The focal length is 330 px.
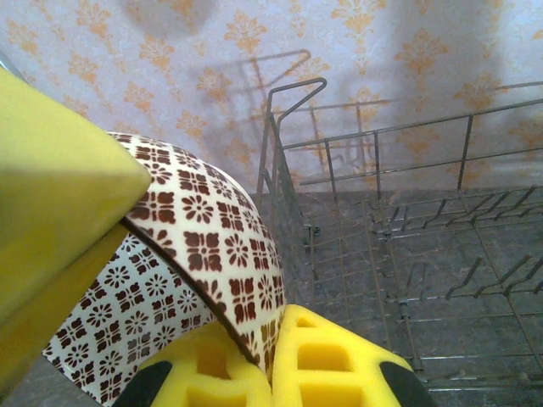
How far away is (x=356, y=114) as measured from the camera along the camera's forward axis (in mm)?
478

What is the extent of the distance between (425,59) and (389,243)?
24.7 centimetres

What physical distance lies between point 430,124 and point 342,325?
300 mm

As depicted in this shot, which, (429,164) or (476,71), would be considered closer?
(476,71)

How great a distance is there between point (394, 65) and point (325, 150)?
0.165 m

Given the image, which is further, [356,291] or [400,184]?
[400,184]

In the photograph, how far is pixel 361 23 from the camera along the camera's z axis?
1.284ft

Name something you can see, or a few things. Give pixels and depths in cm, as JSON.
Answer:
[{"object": "dish rack", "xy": [407, 254], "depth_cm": 46.1}]

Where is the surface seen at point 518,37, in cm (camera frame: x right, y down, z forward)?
(27.1, -18.1, 36.6)

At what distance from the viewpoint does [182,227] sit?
61mm

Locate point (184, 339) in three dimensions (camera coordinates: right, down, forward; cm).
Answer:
(-2.0, 3.0, 7.2)

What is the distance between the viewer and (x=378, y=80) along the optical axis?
0.435 metres

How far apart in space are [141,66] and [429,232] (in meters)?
0.497

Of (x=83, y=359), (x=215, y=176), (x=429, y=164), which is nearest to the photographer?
(x=215, y=176)

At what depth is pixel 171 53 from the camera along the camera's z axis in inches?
18.73

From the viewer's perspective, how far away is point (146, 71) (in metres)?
0.507

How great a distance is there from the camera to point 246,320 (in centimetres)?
6.3

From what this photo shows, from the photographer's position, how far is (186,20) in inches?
17.20
